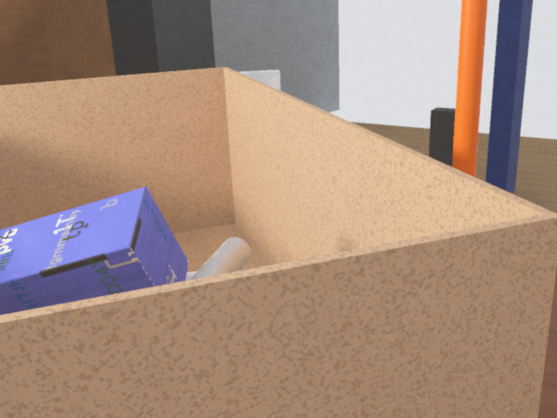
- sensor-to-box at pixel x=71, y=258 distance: 39 cm
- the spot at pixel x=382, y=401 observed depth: 26 cm
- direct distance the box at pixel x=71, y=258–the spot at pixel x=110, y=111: 41 cm
